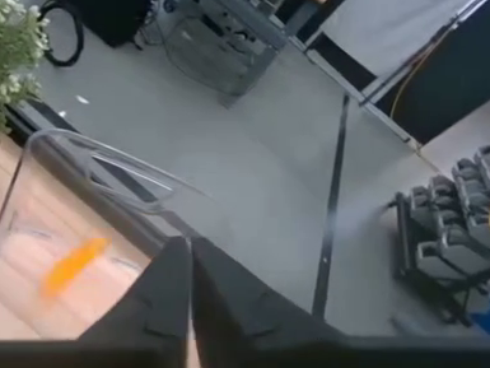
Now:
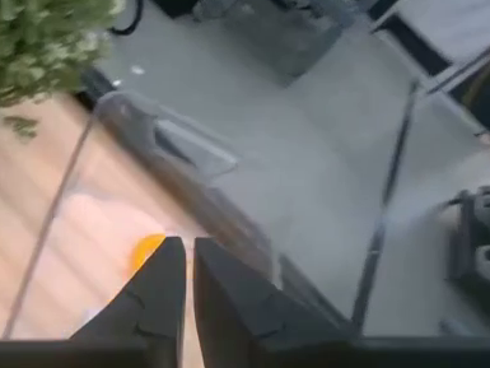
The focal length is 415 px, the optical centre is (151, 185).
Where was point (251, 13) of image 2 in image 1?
[189, 39]
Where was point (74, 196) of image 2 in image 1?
[12, 236]
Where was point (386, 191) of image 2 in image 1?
[330, 199]
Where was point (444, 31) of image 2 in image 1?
[366, 48]
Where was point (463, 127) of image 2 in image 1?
[392, 135]
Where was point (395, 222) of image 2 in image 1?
[341, 228]
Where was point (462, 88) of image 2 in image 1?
[387, 99]
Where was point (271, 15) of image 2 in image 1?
[209, 41]
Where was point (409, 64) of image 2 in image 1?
[339, 80]
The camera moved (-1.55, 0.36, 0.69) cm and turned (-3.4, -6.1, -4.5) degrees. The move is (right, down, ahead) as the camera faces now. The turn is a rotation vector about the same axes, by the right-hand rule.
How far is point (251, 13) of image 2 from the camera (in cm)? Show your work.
Match in image 1: (189, 39)
Lens distortion: small
Corrected for the turn = (189, 39) rotated by (3.4, 6.1, 4.5) degrees = (248, 13)
Shift in x = 248 − 251 = -3 px, too small to triangulate
Depth by eye ≈ 283.4 cm
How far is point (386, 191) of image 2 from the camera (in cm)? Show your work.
Match in image 1: (330, 199)
Lens distortion: small
Corrected for the turn = (330, 199) rotated by (3.4, 6.1, 4.5) degrees = (384, 191)
Shift in x = 384 − 386 = -2 px, too small to triangulate
Depth by eye ≈ 250.7 cm
